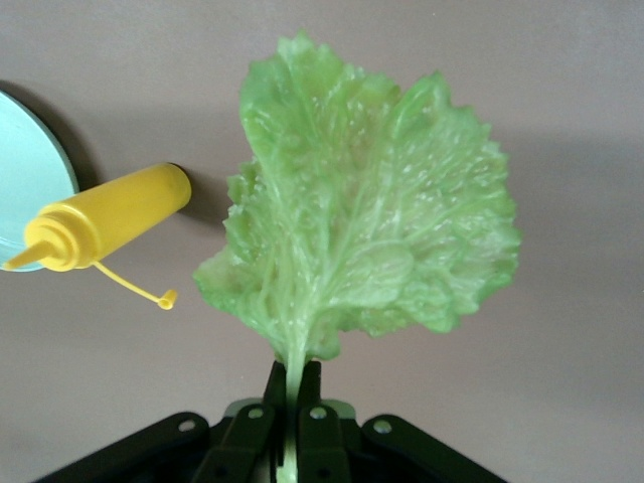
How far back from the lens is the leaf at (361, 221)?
13.0 centimetres.

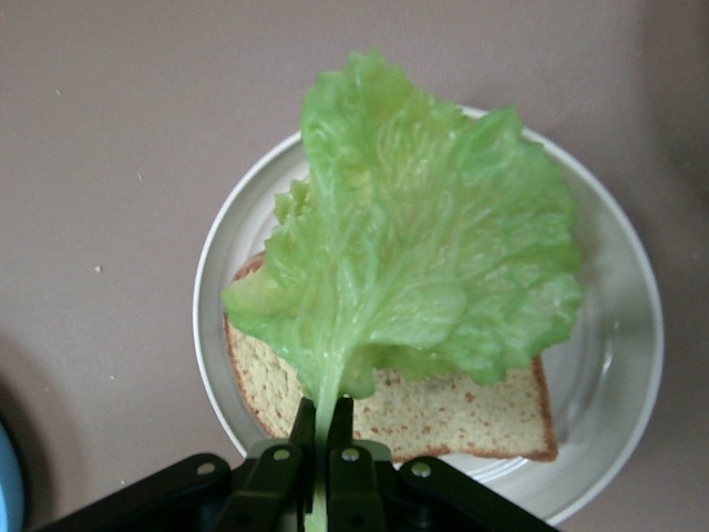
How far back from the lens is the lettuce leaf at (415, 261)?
12.7 centimetres.

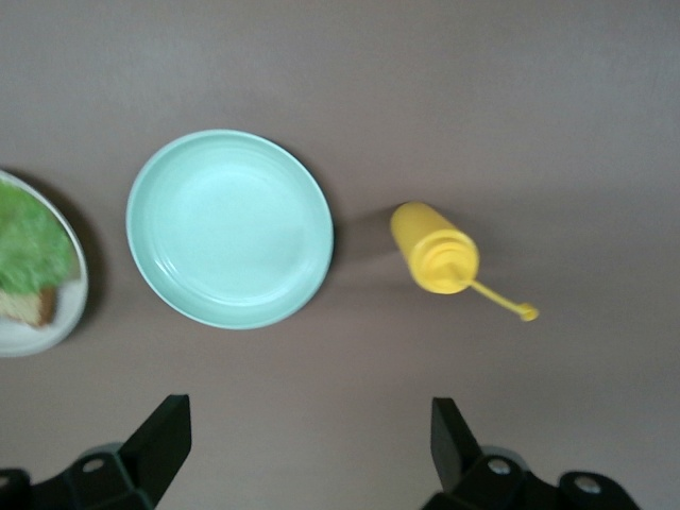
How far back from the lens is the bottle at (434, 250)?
28.1 centimetres.

